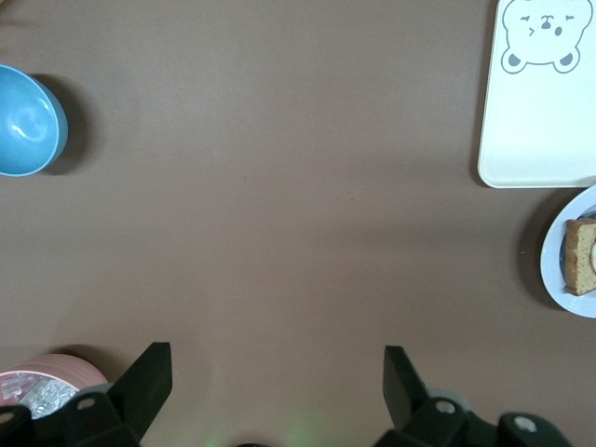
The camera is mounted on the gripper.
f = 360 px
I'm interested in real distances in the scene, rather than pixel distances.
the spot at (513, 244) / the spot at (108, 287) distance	63 cm
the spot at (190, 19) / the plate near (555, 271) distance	62 cm
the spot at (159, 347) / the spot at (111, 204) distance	45 cm
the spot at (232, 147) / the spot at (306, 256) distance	19 cm
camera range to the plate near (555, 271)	52 cm
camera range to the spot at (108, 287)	56 cm
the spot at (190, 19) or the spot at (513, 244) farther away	the spot at (513, 244)
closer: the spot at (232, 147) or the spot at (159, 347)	the spot at (159, 347)
